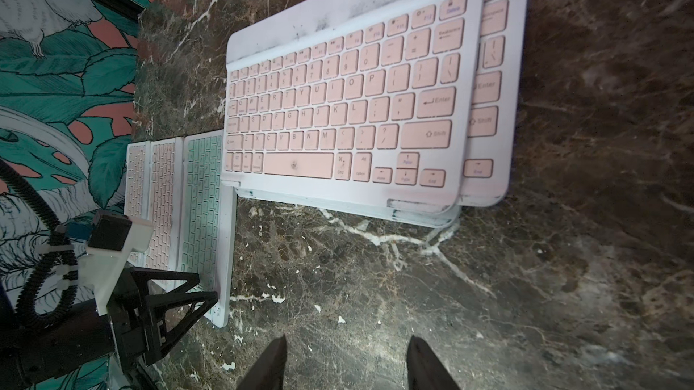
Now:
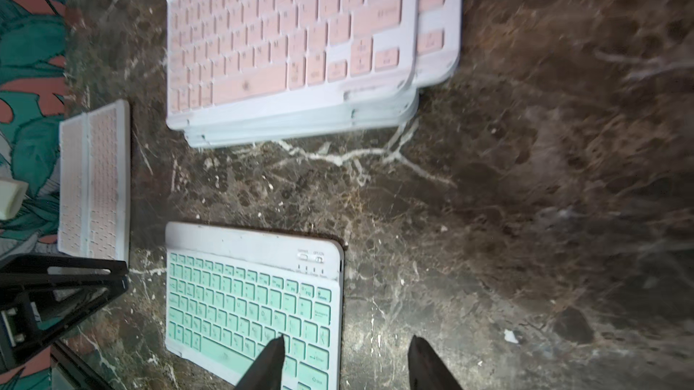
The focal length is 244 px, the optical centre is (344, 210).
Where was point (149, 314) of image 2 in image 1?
[193, 333]
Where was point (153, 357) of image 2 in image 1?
[194, 374]
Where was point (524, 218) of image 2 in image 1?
[567, 349]
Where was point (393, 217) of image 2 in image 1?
[427, 309]
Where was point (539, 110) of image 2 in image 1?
[592, 242]
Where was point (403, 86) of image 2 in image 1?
[448, 209]
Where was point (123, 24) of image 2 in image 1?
[185, 67]
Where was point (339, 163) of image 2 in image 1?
[377, 243]
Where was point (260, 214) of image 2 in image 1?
[298, 271]
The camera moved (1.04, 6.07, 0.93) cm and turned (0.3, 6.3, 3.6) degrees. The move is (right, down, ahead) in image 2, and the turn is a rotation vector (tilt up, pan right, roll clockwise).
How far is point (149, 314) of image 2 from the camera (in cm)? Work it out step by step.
Match in image 1: (193, 333)
Lens distortion: small, but non-square pixels can throw off triangulation
Estimated depth ≈ 33.2 cm
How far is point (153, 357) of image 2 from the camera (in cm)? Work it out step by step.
Match in image 1: (194, 374)
Lens distortion: small, but non-square pixels can throw off triangulation
Estimated depth ≈ 32.7 cm
